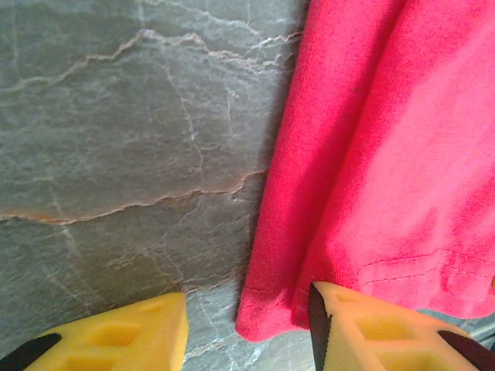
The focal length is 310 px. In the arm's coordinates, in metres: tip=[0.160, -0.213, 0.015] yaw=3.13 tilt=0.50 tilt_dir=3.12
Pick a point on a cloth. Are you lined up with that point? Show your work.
Cloth: pixel (379, 205)
Going straight down, the gripper lands at: (243, 292)
Error right in the image ≈ 0.045 m
Error up in the image ≈ 0.023 m
Image right, in the arm's axes = (cos(yaw), sin(yaw)) = (cos(3.13), sin(3.13)) = (-1.000, 0.012)
Image up, in the arm's axes = (-sin(yaw), cos(yaw)) = (-0.012, -1.000)
Move = error right × image right + error up × image up = 0.045 × (-1.000, 0.012) + 0.023 × (-0.012, -1.000) = (-0.045, -0.022) m
New position = tip + move = (0.160, -0.213) + (-0.045, -0.022) = (0.115, -0.235) m
Distance to move = √((-0.045)² + (-0.022)²) = 0.050 m
Lined up (within 0.02 m)? 0.050 ≥ 0.02, so no
